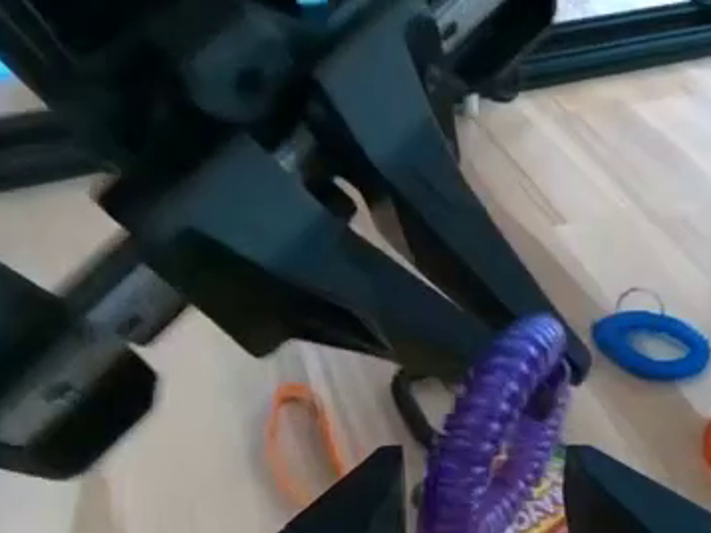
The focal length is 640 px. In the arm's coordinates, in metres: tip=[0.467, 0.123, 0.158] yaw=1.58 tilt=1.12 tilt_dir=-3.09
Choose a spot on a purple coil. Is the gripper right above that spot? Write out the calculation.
Purple coil: pixel (513, 398)
Spot straight below the gripper: (498, 463)
Offset right in the image ≈ 0.002 m
Offset up in the image ≈ 0.002 m
Image right, in the arm's axes = (cos(yaw), sin(yaw)) = (cos(1.58), sin(1.58)) = (-0.009, 1.000)
Image up, in the arm's axes = (-sin(yaw), cos(yaw)) = (-1.000, -0.009)
Move = offset right * image right + offset up * image up = 0.002 * (-0.009, 1.000) + 0.002 * (-1.000, -0.009) = (-0.002, 0.002) m
New position = tip + move = (0.467, 0.123) + (-0.002, 0.002) = (0.465, 0.125) m
Distance to move = sqrt((-0.002)^2 + 0.002^2) = 0.003 m
Lined up (within 0.02 m)? 0.003 < 0.02, so yes
